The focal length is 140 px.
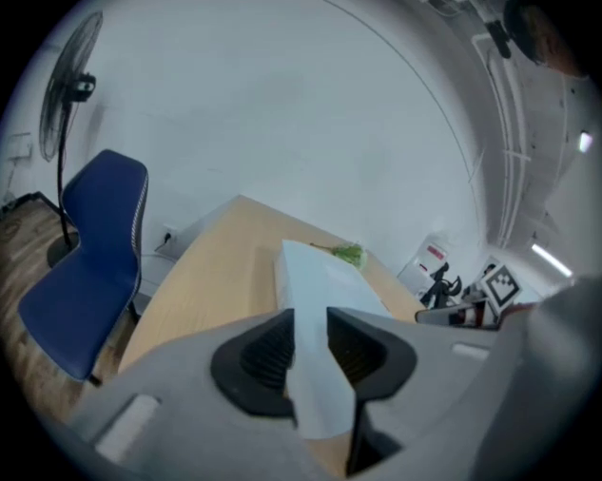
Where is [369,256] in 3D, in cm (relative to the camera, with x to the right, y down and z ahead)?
(46.6, 10.8, 91.8)

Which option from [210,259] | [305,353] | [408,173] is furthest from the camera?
[408,173]

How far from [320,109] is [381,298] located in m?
0.868

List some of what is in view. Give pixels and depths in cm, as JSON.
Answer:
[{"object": "folder", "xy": [314, 273], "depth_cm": 27.2}]

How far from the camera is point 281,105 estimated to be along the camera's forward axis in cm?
50.5

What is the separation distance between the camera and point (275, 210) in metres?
0.718

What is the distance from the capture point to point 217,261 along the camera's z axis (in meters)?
0.251

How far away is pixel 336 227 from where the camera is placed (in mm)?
885

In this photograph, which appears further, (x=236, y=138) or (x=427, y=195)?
(x=427, y=195)

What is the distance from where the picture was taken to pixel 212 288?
20.0 centimetres

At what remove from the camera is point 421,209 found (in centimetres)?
97.6

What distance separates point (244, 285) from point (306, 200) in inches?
24.06

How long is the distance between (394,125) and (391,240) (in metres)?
0.829

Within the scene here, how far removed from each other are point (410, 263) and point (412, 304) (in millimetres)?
965

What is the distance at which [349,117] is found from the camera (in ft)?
1.894

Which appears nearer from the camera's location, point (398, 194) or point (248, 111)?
point (248, 111)

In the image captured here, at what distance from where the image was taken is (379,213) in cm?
90.2

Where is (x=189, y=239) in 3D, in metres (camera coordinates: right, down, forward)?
(-0.638, -0.007, 0.708)
